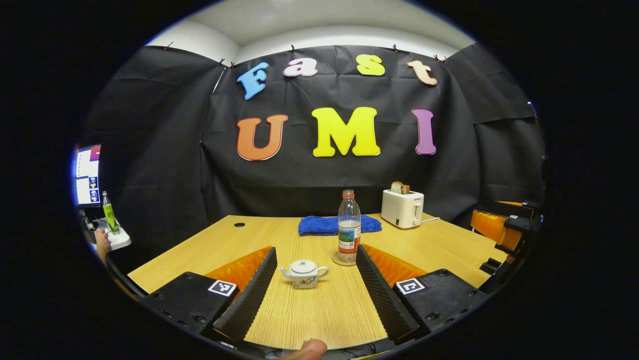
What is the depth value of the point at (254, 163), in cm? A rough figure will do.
Looks like 75 centimetres.

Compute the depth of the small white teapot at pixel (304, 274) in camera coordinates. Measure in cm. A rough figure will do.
24 centimetres from the camera.

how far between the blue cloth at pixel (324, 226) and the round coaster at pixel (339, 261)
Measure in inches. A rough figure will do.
Somewhere around 8 inches.

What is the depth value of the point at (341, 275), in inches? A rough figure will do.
The point at (341, 275) sits about 12 inches away.

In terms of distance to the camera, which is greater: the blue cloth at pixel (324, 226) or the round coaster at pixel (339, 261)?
It's the blue cloth.

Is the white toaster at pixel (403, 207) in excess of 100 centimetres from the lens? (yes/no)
no

